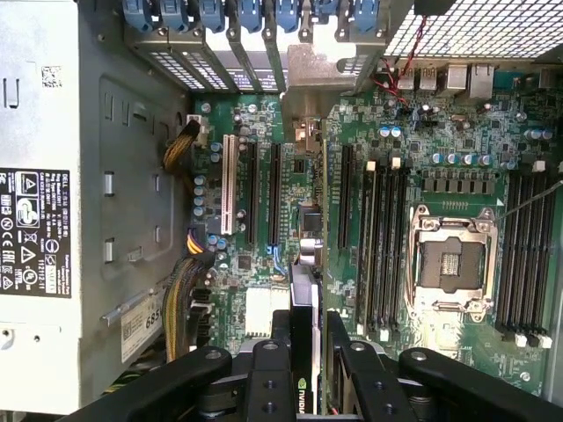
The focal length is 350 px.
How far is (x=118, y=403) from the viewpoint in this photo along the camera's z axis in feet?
0.276

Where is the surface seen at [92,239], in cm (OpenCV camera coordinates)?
(-10.0, 1.3, 18.3)

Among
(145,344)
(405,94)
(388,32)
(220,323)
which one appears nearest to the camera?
(388,32)

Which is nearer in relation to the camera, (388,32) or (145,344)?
(388,32)

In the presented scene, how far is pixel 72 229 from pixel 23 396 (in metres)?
0.096

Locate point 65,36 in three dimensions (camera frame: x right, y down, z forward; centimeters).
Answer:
(-10.2, -8.4, 16.2)

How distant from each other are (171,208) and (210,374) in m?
0.204

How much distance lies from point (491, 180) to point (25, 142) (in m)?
0.327

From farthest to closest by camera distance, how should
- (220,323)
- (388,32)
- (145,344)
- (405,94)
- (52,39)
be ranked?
1. (220,323)
2. (405,94)
3. (145,344)
4. (388,32)
5. (52,39)

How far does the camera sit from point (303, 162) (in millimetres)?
299

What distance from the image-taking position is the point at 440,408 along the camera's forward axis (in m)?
0.103

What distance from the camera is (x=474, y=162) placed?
0.294 metres

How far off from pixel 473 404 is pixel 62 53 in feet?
0.701

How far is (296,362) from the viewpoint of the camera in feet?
0.485

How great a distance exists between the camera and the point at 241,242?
1.031 ft

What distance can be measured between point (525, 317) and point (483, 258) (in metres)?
0.064

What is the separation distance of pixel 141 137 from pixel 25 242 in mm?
93

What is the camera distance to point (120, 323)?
218 millimetres

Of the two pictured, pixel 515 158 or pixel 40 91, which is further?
pixel 515 158

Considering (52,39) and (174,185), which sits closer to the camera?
(52,39)

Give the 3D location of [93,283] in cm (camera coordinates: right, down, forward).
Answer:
(-10.1, 3.7, 18.6)

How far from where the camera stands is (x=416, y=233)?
0.301 meters

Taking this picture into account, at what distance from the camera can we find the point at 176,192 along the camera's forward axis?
29.1cm
